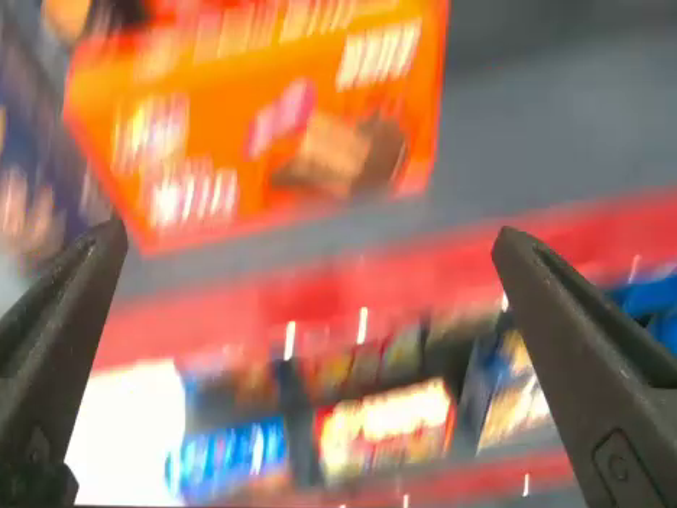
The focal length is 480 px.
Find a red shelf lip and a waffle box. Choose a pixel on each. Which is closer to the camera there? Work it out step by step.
Red shelf lip: at (216, 324), depth ~ 25.6 cm
Waffle box: at (266, 123), depth ~ 22.8 cm
Comparison: 22.8 < 25.6
Answer: waffle box
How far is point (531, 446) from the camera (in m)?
0.516
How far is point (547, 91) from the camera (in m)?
0.298
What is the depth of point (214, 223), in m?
0.271
